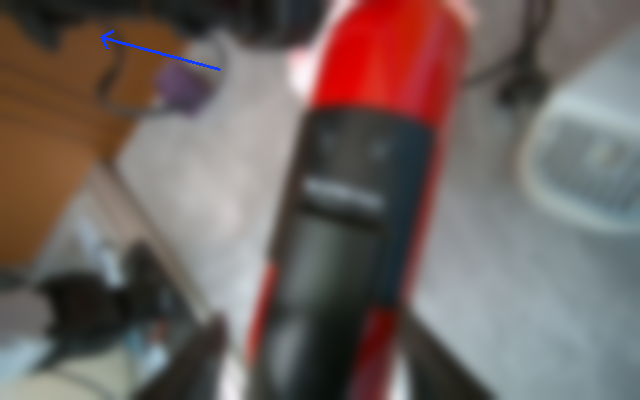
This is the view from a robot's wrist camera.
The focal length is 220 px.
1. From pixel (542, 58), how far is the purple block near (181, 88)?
Roughly 474 mm in a straight line.
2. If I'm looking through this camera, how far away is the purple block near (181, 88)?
The depth is 353 mm.
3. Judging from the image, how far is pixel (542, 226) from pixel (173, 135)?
They're about 539 mm apart.
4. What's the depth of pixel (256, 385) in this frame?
It's about 92 mm away.
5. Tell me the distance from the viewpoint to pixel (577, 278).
Pixel (577, 278) sits about 216 mm away.
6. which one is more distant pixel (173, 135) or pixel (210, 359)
Pixel (173, 135) lies farther out.
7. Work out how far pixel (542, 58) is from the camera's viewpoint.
Pixel (542, 58) sits about 250 mm away.
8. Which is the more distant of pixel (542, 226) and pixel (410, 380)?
Pixel (542, 226), I'd say.
